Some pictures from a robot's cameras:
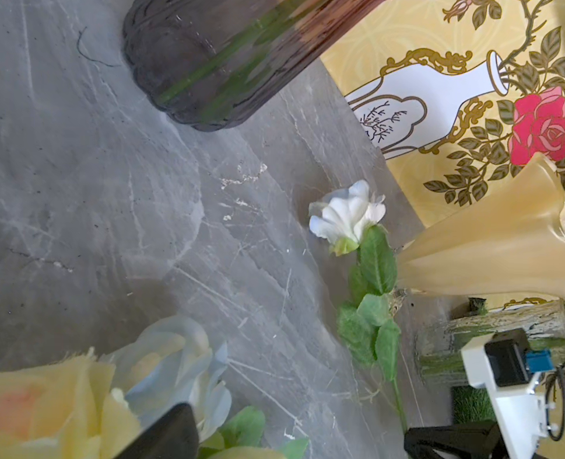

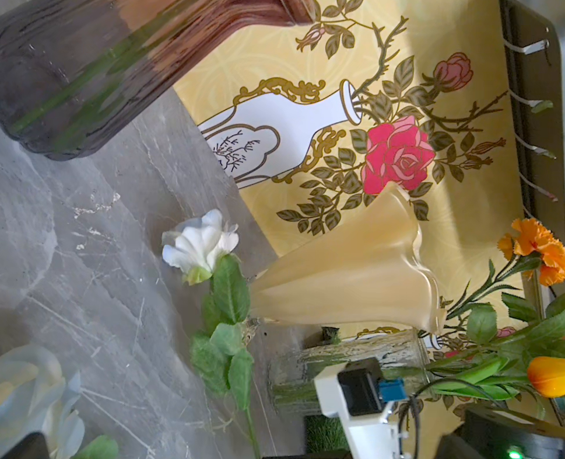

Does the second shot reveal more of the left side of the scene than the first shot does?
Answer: No
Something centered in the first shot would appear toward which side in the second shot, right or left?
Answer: Left
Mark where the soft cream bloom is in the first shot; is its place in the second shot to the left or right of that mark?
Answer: Left
